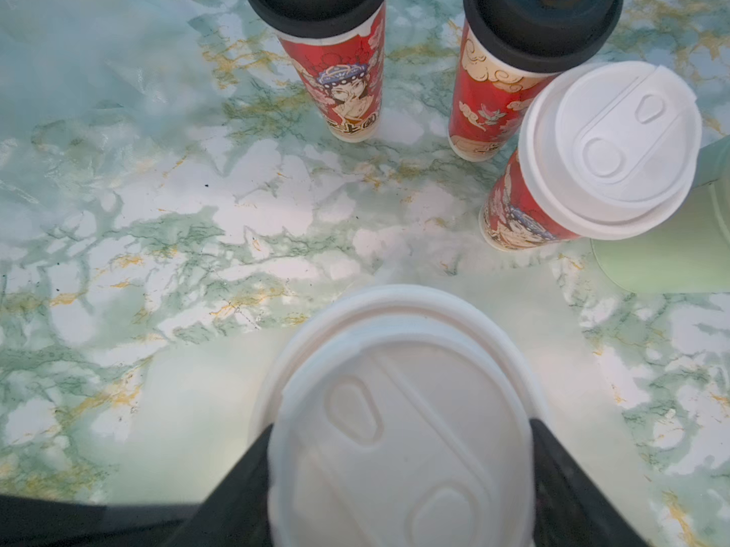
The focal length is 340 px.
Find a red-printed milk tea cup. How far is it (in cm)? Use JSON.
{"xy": [399, 425], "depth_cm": 8.8}
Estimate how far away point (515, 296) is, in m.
0.335
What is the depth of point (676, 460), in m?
0.314
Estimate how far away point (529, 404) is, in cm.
9.5
